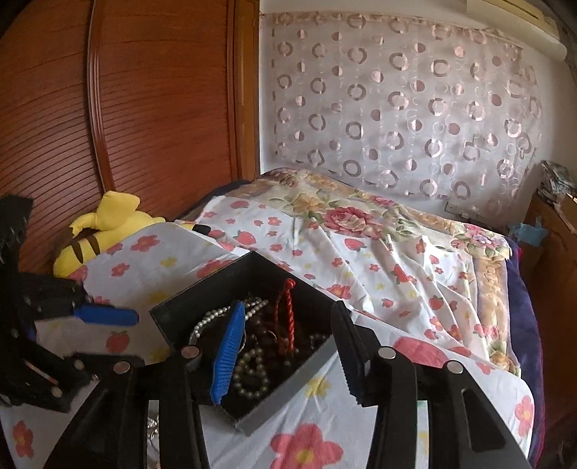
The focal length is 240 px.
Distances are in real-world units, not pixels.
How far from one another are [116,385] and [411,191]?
1.99 metres

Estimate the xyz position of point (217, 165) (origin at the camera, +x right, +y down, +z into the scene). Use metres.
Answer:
(-0.357, -0.355, 1.136)

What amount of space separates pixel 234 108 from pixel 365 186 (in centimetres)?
124.7

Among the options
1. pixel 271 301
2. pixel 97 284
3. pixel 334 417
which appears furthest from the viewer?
pixel 97 284

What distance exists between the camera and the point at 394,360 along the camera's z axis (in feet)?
0.22

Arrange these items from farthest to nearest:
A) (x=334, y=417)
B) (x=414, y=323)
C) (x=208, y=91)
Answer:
(x=208, y=91)
(x=414, y=323)
(x=334, y=417)

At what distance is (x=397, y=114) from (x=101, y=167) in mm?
1812

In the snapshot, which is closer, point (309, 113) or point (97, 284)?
point (97, 284)

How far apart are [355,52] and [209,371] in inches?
79.06

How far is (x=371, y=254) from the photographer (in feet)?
2.54

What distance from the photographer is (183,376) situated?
6.0cm

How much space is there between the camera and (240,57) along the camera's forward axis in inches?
38.59

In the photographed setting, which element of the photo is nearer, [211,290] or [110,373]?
[110,373]

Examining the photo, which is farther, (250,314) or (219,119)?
(219,119)

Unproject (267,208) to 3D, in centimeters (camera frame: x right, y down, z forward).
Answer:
(-8.7, -10.9, 98.6)

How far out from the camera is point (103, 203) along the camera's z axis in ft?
1.64

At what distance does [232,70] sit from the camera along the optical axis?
0.96 meters

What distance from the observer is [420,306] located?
0.51 metres

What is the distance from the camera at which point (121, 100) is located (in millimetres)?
581

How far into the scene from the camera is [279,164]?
7.205ft

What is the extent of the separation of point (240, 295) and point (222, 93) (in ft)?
3.58

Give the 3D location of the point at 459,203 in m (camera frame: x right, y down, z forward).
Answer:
(1.338, -0.261, 1.496)

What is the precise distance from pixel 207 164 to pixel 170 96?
39.6cm
